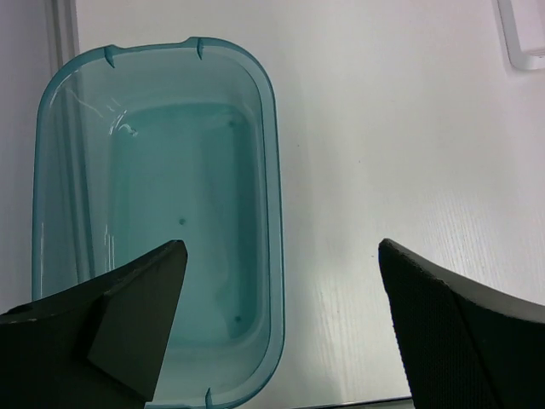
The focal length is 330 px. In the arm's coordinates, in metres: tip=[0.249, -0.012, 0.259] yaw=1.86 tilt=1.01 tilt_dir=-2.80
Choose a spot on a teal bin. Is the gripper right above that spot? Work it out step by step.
Teal bin: pixel (157, 142)
Where the gripper would land: (297, 249)
Gap right in the image ≈ -0.172 m
Gap up in the image ≈ 0.130 m
Image right, in the arm's axes = (cos(yaw), sin(yaw)) = (cos(1.86), sin(1.86)) = (-0.285, 0.958)
Image up, in the arm's axes = (-sin(yaw), cos(yaw)) = (-0.958, -0.285)
Move = gap right * image right + gap up * image up = -0.172 * (-0.285, 0.958) + 0.130 * (-0.958, -0.285) = (-0.076, -0.202) m
New position = tip + move = (0.249, -0.012) + (-0.076, -0.202) = (0.173, -0.214) m
Length of the move = sqrt((-0.076)^2 + (-0.202)^2) = 0.216 m
Lined up (within 0.02 m)? 0.216 >= 0.02, so no
